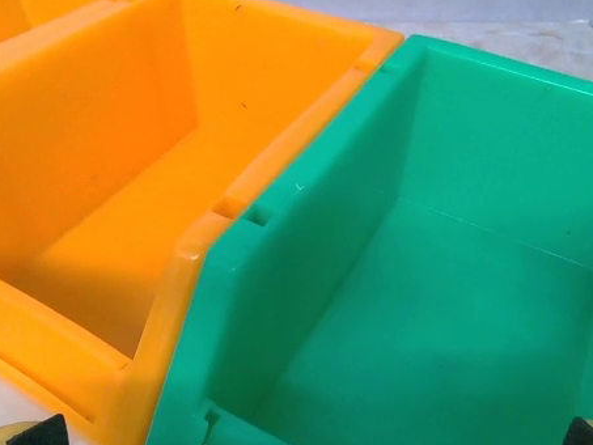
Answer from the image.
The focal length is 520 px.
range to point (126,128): 0.246 meters
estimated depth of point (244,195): 0.138 meters
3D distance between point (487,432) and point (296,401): 0.067 meters
